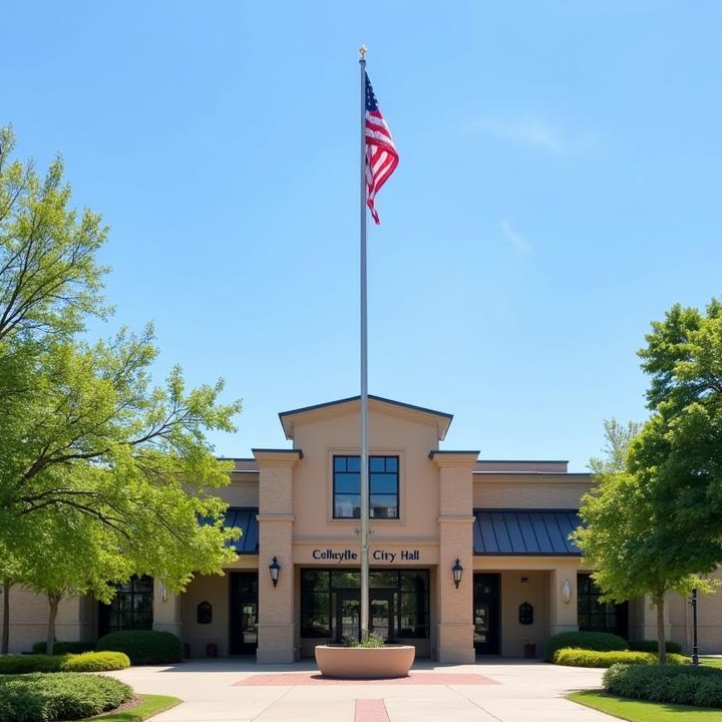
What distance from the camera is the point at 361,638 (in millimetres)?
25256

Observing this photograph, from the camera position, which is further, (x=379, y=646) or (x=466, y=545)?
(x=466, y=545)

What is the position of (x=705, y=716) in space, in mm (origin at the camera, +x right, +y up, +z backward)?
(5928, -6118, -15777)

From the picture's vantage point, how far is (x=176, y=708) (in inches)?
719

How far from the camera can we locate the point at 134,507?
16388 millimetres

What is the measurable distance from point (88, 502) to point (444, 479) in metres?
18.0

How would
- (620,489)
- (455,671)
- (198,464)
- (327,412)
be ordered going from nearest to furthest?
(198,464)
(620,489)
(455,671)
(327,412)

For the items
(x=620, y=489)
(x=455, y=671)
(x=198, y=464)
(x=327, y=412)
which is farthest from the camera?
(x=327, y=412)

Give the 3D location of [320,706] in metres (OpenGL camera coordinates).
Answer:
(-0.80, -6.77, -17.91)

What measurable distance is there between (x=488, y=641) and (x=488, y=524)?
15.7ft

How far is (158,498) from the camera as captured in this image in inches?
646

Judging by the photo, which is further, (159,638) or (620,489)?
(159,638)

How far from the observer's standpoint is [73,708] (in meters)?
16.1

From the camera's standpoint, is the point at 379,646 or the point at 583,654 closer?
the point at 379,646

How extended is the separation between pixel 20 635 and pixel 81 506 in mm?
20461

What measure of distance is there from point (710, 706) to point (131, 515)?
11.5 meters

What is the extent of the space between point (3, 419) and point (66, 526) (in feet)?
7.19

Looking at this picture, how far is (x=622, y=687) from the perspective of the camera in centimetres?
1965

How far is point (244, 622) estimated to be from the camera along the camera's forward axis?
35.4 m

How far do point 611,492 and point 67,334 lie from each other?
13792mm

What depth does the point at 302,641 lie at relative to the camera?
3425cm

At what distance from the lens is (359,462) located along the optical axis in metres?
33.2

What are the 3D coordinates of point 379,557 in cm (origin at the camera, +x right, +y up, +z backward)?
(65, -690, -3241)
